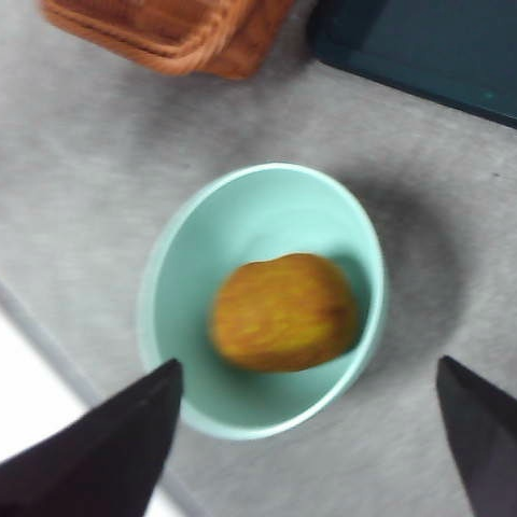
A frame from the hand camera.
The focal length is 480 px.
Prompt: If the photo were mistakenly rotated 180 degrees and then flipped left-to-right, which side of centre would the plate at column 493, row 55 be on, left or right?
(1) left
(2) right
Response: 2

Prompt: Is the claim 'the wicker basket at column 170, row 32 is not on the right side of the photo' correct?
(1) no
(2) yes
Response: 2

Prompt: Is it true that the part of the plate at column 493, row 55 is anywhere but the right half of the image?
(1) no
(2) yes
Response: 1

